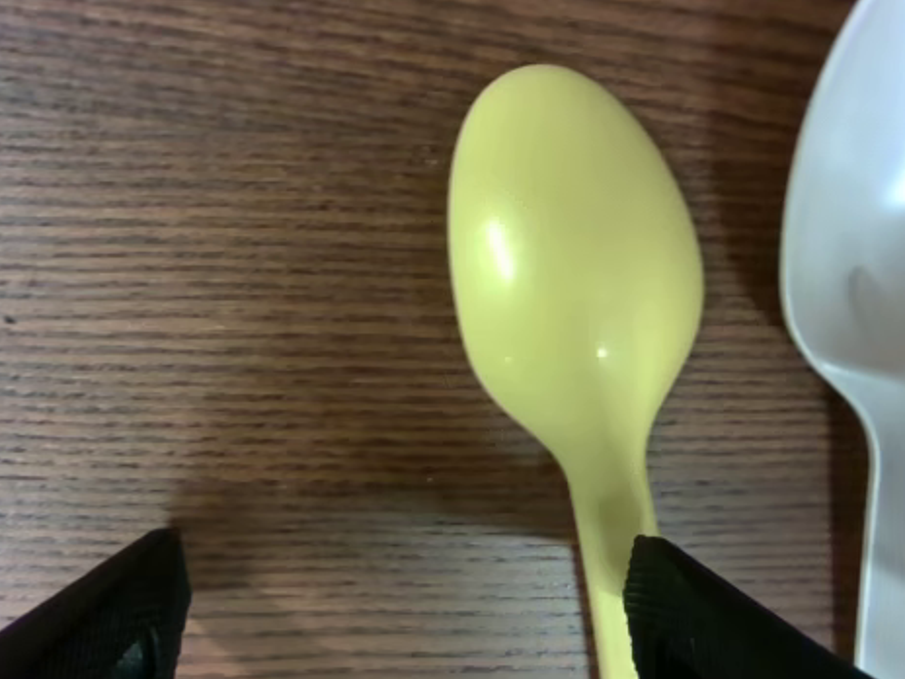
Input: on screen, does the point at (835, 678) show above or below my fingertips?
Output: below
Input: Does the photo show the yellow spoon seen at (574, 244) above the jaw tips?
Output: yes
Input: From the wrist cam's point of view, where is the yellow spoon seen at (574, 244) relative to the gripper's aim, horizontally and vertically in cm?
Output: right by 2.2 and up by 4.7
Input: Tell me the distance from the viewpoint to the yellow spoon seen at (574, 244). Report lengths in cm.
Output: 8.1
